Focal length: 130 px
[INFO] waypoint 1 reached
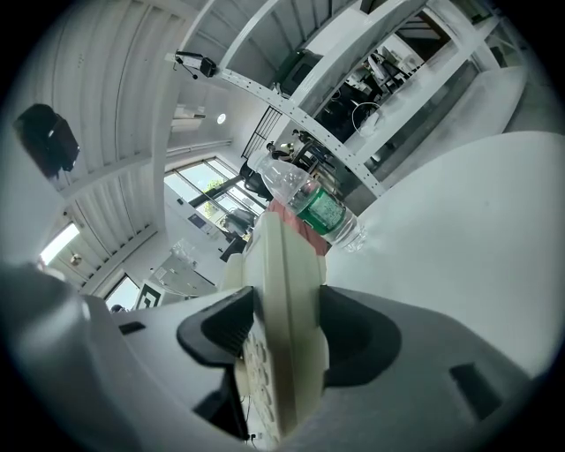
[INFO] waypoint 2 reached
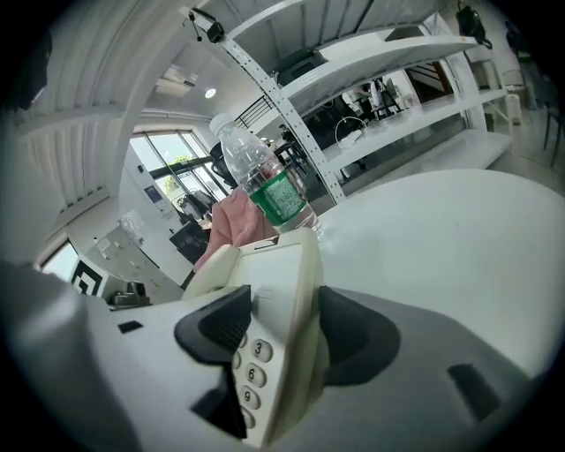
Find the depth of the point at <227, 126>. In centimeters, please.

about 14 cm

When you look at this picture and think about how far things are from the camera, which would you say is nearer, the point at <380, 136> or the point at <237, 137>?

the point at <237, 137>

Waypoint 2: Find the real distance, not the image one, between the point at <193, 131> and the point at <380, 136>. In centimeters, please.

about 764 cm

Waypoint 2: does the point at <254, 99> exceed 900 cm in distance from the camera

no

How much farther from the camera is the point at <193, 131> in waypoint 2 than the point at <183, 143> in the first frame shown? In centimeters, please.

65 cm

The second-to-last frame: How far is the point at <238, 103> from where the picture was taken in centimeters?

about 520 cm

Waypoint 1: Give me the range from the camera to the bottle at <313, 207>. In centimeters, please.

about 19 cm

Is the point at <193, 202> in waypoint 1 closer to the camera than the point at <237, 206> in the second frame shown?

no

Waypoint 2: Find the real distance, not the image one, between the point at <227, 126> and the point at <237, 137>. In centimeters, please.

about 2 cm

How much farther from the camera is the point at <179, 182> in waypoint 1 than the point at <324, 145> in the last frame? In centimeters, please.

291 cm

